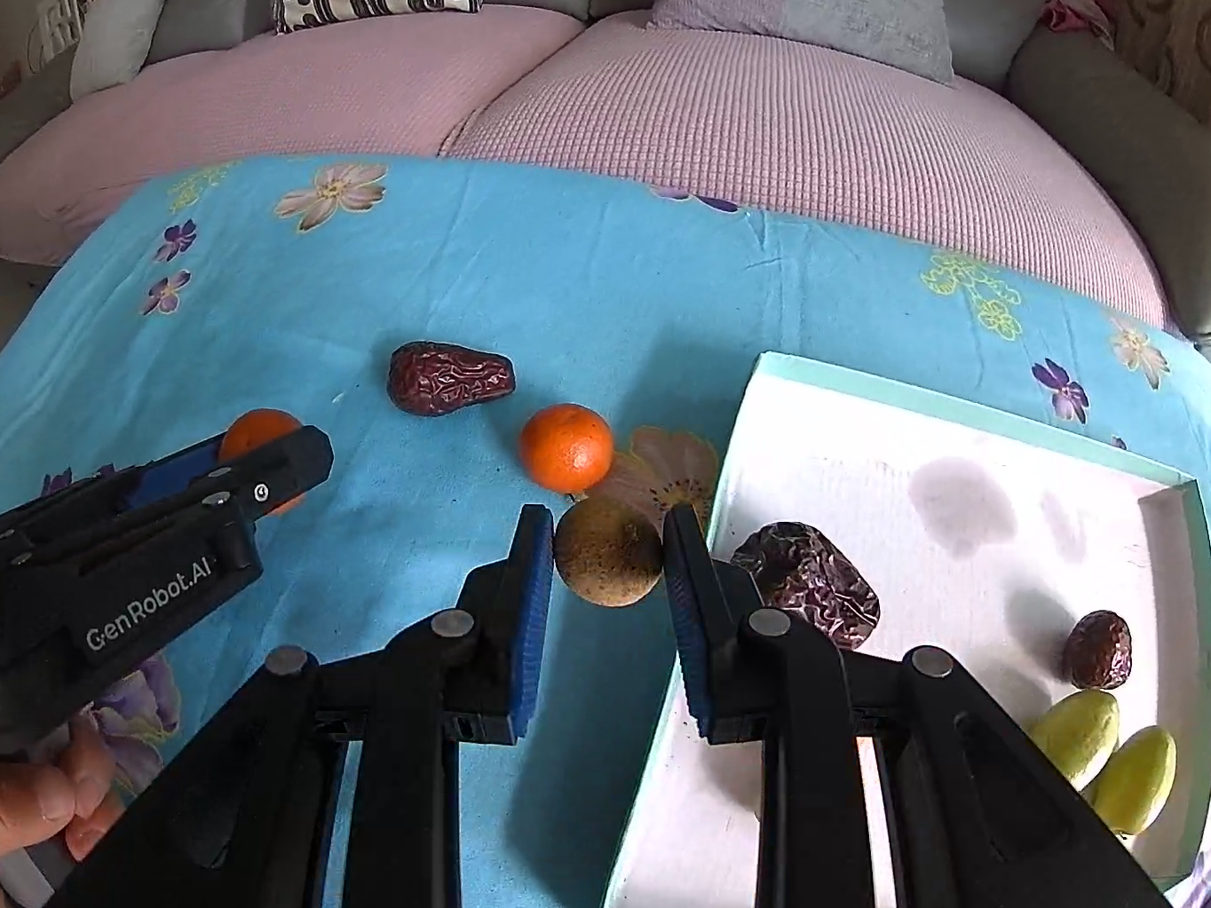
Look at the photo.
Q1. If the photo were flipped horizontally, which side would the tray @ x=986, y=525 be on, right or left?
A1. left

Q2. Suppose a depth sensor read the dark date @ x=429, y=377 as exactly as far away as the small brown fruit @ x=606, y=541, and the reading for the small brown fruit @ x=606, y=541 was accurate. Was the reading for the dark date too low or too high?
A2. too low

Q3. For which would a laser rangefinder at the camera measure a longer light flight time: the small brown fruit @ x=606, y=541 or the dark date?
A3. the dark date

Q4. In an upside-down mirrored copy of this picture, flipped only top to bottom, which half holds the part of the tray @ x=986, y=525: right or left?
A4. right

Q5. When handing tools across in bottom-to-top image order, which of the dark date or the small brown fruit @ x=606, y=541 passes over last?
A5. the dark date

